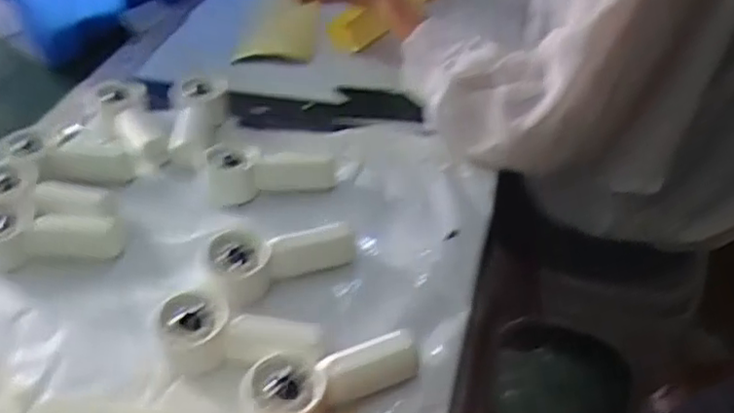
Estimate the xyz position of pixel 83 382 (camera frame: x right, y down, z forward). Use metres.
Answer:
(-0.182, 0.113, 0.433)

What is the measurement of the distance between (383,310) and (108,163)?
0.929 feet

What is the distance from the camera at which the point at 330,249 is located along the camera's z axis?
499 mm

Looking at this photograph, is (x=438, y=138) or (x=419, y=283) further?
(x=438, y=138)

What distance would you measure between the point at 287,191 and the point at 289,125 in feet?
0.344

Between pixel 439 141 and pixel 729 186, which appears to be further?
pixel 729 186

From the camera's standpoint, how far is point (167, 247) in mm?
526

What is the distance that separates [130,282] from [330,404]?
0.188 metres

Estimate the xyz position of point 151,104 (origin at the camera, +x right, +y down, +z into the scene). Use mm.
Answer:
(-224, -105, 701)

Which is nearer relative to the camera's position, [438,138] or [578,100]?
[578,100]

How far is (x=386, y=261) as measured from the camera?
513 mm

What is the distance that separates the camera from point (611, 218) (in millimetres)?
709

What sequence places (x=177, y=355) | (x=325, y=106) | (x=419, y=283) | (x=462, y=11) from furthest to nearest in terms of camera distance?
(x=462, y=11), (x=325, y=106), (x=419, y=283), (x=177, y=355)

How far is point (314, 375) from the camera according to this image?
1.320 ft

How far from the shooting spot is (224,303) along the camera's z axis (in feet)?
1.474

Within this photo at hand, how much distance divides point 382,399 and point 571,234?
41.2cm

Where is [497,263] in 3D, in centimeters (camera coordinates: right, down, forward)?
(15.2, 6.6, 78.3)

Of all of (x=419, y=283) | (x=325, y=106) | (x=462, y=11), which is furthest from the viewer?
(x=462, y=11)

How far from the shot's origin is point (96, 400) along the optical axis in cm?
42.2

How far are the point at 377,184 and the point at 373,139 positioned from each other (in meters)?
0.060

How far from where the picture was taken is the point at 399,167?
1.950 ft

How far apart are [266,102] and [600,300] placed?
1.610 feet

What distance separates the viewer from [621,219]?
0.711 m
